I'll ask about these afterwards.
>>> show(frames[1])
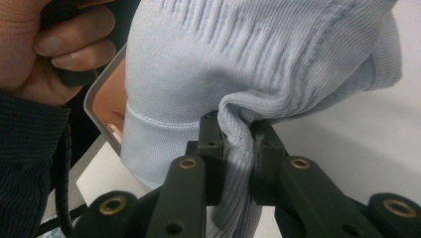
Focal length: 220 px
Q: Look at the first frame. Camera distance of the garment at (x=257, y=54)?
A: 8.1 centimeters
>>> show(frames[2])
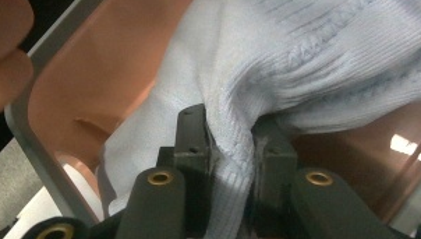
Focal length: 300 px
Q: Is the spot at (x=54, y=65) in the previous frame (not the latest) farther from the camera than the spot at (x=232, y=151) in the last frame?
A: yes
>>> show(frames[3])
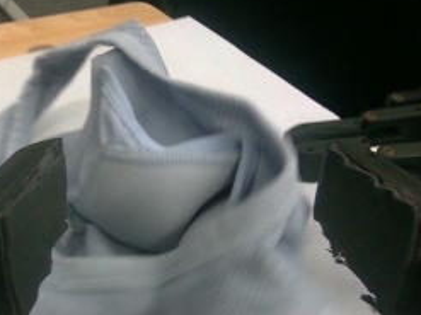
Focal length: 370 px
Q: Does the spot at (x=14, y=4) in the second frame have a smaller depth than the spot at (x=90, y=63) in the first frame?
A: yes
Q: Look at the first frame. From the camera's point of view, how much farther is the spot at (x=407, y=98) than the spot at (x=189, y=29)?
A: 12.2 centimeters
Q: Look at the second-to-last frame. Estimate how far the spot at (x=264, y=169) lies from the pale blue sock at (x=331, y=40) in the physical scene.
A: 3.7 centimeters
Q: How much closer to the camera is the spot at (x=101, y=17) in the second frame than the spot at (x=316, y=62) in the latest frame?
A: 91.5 centimeters
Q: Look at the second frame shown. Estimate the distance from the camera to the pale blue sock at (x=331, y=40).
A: 7.8 centimeters
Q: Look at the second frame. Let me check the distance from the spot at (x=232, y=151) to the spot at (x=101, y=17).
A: 15.0 centimeters
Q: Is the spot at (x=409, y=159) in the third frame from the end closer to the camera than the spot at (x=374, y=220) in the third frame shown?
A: no
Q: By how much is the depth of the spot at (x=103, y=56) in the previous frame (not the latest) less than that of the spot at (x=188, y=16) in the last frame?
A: 120.7 centimeters
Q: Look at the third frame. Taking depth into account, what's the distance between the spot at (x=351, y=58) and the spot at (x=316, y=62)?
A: 10.1 centimeters
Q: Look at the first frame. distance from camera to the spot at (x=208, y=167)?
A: 7.8 centimeters
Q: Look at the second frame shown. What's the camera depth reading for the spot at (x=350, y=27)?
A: 7.8 centimeters
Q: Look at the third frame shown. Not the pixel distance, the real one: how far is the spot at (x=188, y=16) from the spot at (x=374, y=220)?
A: 143.9 centimeters
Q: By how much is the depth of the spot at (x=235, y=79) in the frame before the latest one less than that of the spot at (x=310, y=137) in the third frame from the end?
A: 15.6 centimeters
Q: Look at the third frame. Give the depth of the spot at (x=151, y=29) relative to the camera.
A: 51.6 centimeters
